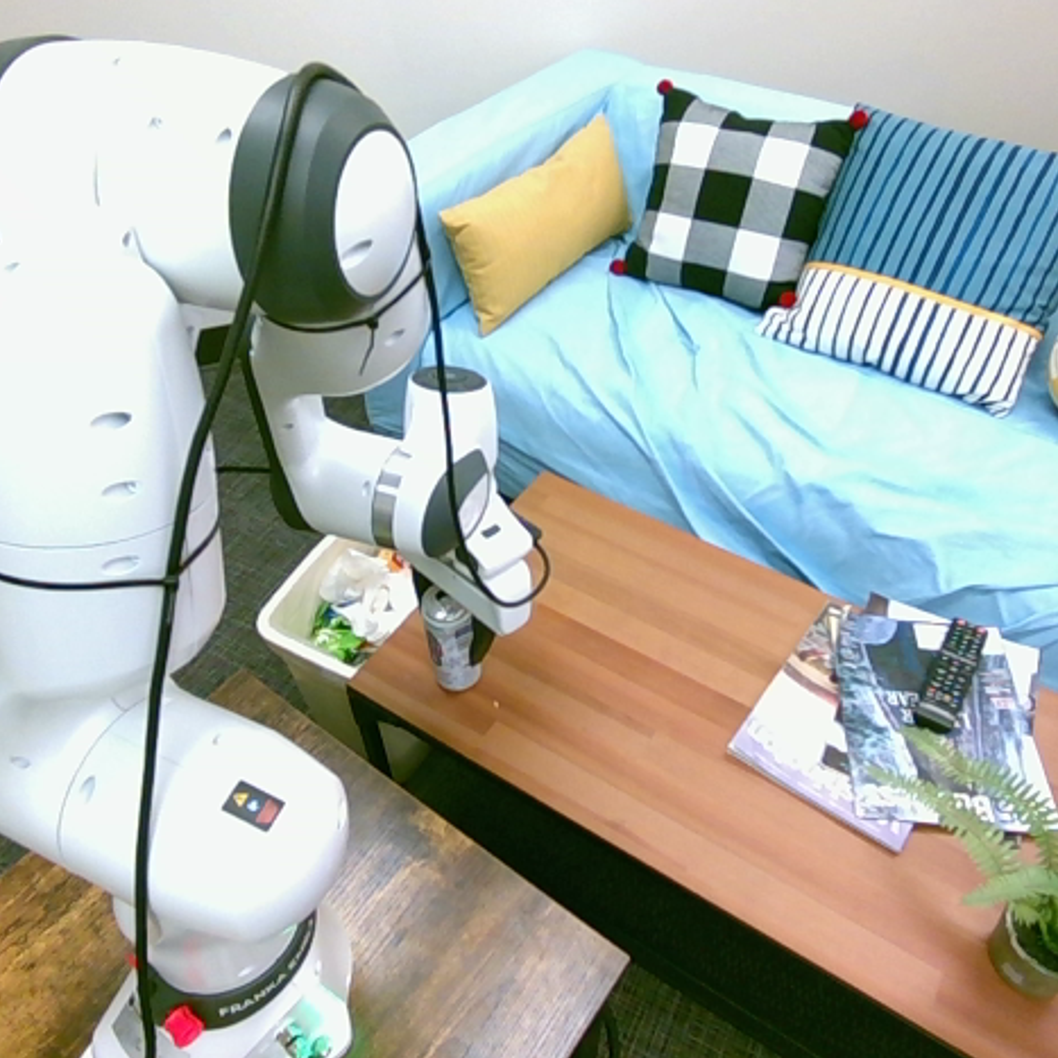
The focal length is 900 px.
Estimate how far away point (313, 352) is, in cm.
56.0
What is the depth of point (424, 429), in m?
0.768
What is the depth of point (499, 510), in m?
0.885
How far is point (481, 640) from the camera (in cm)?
95.6
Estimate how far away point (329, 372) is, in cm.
57.6
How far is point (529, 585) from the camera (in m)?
0.890
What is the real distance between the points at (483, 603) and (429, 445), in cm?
20.8
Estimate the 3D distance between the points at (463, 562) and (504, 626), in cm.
7.8
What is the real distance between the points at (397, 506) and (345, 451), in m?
0.069
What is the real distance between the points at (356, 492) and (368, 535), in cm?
4.1
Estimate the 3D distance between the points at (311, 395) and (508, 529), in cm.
30.0
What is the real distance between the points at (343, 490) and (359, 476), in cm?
1.8
